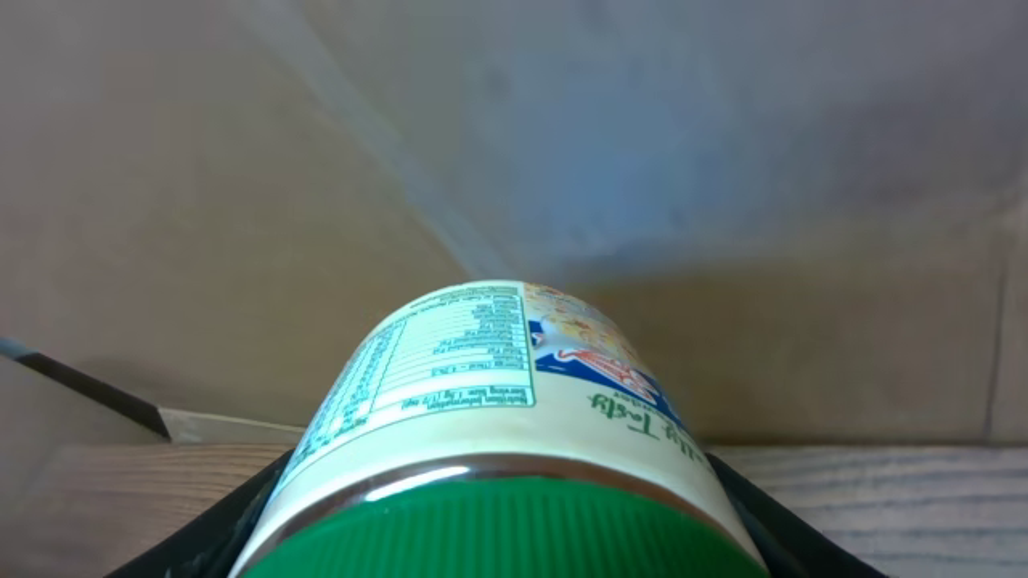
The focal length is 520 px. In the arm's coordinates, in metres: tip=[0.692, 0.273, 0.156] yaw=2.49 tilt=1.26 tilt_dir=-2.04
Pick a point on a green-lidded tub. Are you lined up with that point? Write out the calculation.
Green-lidded tub: at (481, 419)
Where the gripper would land if lowered vertically: (508, 477)
Offset right in the picture ≈ 0.014 m (as if seen from straight overhead; perspective puts the point's pixel left of the landing spot)
Offset up in the picture ≈ -0.008 m (as if seen from straight overhead; perspective puts the point's pixel above the landing spot)
Picture right, in the arm's axes = (cos(yaw), sin(yaw)) = (cos(2.49), sin(2.49)) = (-0.795, 0.606)
Picture up, in the arm's axes = (-sin(yaw), cos(yaw)) = (-0.606, -0.795)
Move = offset right × picture right + offset up × picture up = 0.014 × (-0.795, 0.606) + (-0.008) × (-0.606, -0.795) = (-0.006, 0.015) m
Target = tip + move = (0.692, 0.273) + (-0.006, 0.015) = (0.686, 0.288) m
Length of the move = √((-0.006)² + 0.015²) = 0.016 m
Lined up (within 0.02 m)? 0.016 < 0.02, so yes
